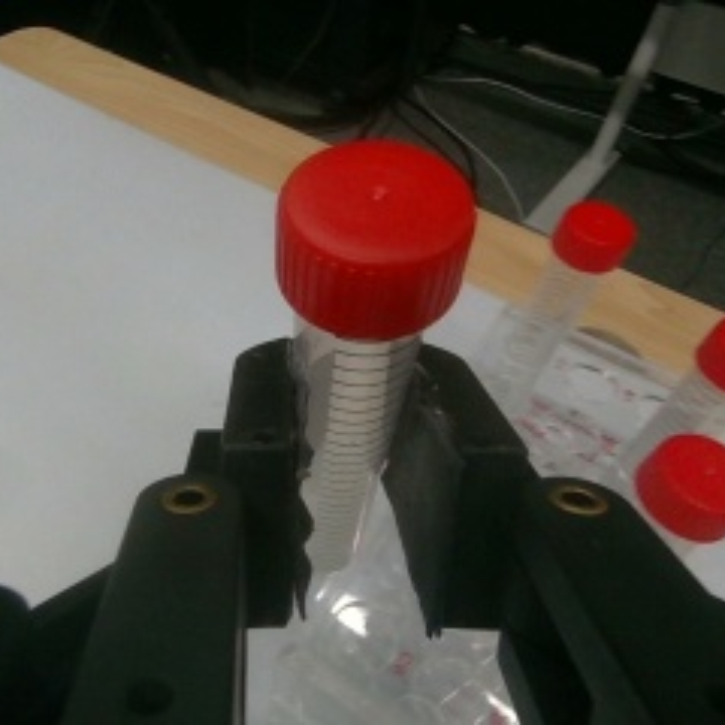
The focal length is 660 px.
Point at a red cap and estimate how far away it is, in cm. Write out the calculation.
Pixel: (376, 206)
Opposite edges: (376, 143), (376, 339)
Apparent size = 339 − 143 = 196 px
Physical size ≈ 1.8 cm
Distance = focal length × physical size ÷ apparent size = 660 × 1.8 ÷ 196 = 6.1 cm
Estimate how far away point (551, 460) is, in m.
0.206
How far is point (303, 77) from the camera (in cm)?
152.7
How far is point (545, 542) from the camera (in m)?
0.064
